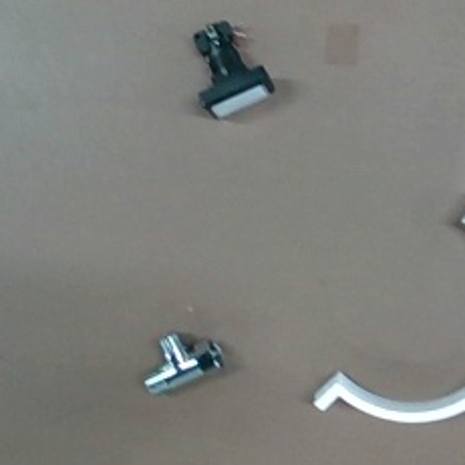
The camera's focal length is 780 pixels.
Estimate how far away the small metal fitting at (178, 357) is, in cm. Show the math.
True span ≈ 3.8 cm
Edge pixels: (168, 334), (190, 382)
Span in the image = sqrt((190 - 168)^2 + (382 - 334)^2) = 53 px
Distance from the camera = focal length * true span / span in the image = 780 * 3.8 / 53 = 55.9 cm
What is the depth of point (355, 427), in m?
0.574
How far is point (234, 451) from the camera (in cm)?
58.2
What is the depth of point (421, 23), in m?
0.556
